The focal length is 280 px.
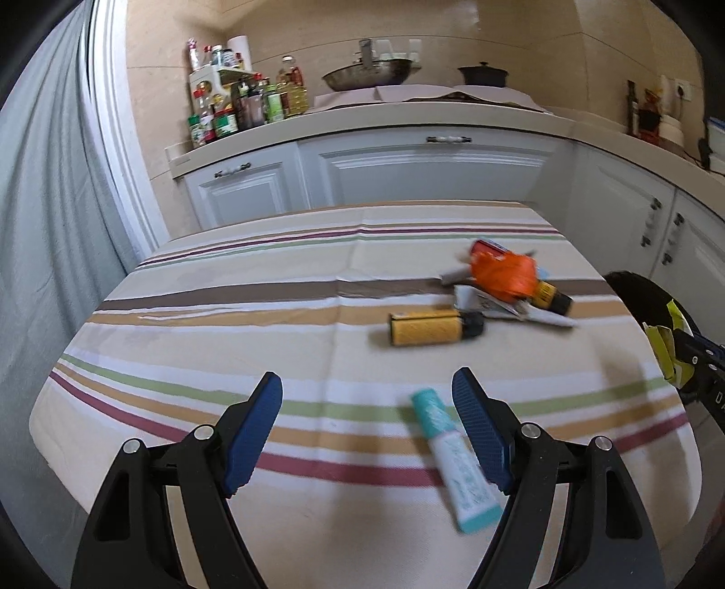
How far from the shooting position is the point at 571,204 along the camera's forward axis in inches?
26.16

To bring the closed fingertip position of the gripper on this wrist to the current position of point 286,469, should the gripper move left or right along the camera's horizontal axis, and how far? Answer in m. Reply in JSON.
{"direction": "left", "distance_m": 0.047}

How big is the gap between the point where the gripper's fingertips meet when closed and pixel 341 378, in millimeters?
63

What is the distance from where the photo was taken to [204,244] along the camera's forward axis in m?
0.436

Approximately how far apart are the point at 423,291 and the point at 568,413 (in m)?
0.166

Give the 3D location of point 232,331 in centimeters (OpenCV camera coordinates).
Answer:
(-12.6, 2.6, 24.0)

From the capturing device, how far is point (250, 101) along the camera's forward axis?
614mm

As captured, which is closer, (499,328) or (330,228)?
(499,328)

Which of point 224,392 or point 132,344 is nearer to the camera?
point 224,392

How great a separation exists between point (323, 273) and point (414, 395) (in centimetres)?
18.2

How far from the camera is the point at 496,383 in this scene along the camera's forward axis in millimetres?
168

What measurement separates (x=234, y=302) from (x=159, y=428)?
0.157 m

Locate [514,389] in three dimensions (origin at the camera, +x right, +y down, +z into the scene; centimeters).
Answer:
(9.9, 5.7, 16.2)

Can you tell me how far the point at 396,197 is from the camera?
73.2 centimetres

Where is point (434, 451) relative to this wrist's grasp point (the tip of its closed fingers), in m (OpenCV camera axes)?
(0.037, 0.045, 0.003)

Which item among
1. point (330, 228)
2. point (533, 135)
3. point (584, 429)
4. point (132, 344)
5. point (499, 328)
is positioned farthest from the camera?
point (533, 135)

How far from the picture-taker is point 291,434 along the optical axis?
157mm

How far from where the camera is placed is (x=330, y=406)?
172 millimetres

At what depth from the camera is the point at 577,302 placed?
0.214m

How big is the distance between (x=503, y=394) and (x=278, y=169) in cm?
74.6

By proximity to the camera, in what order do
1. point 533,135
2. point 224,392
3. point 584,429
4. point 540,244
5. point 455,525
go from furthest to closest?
point 533,135 → point 540,244 → point 224,392 → point 584,429 → point 455,525

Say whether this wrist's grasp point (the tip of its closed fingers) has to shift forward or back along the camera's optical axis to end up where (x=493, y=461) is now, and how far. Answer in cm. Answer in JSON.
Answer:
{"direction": "back", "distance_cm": 6.1}

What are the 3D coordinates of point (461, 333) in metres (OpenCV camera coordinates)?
(0.068, 0.021, 0.193)

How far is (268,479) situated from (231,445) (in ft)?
0.301

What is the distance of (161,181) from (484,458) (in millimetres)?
939

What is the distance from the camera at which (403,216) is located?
1.325ft

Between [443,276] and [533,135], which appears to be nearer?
[443,276]
